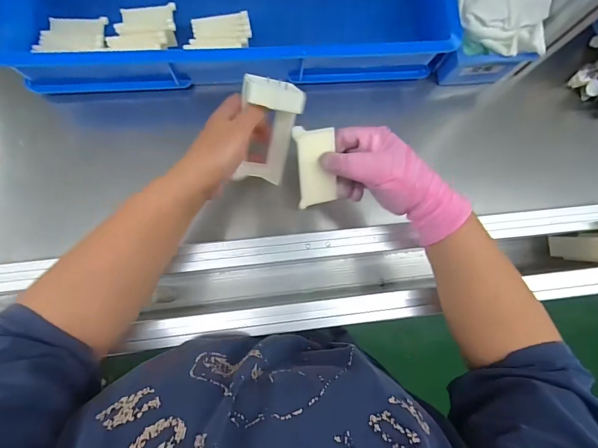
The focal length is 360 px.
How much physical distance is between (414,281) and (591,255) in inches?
8.70

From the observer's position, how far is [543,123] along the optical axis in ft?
2.21

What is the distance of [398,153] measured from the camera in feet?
1.05

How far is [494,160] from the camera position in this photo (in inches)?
29.56

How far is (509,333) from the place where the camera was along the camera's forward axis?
0.31 metres

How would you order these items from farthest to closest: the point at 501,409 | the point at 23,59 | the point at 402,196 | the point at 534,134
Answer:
the point at 534,134 → the point at 23,59 → the point at 402,196 → the point at 501,409

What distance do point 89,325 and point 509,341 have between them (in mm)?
354

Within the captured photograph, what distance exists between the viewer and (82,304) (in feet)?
0.93

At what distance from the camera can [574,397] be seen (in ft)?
0.89

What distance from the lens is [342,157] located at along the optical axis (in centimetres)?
32.4

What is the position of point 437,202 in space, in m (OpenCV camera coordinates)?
(0.124, -0.019, 0.323)

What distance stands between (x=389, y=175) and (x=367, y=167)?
0.02m

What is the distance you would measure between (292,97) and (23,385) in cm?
28.6

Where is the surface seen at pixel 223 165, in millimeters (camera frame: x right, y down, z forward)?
(-66, -51, 312)

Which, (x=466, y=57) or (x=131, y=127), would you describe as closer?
(x=466, y=57)

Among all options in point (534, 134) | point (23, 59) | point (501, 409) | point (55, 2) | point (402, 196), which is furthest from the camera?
point (534, 134)

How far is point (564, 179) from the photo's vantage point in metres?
0.68

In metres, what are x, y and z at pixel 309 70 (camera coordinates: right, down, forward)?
(0.015, -0.222, 0.521)

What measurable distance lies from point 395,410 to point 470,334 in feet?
0.46

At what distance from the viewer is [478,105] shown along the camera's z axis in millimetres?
674

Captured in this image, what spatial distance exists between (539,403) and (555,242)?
325mm

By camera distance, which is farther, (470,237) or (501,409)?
(470,237)

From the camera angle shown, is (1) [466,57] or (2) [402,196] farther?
(1) [466,57]
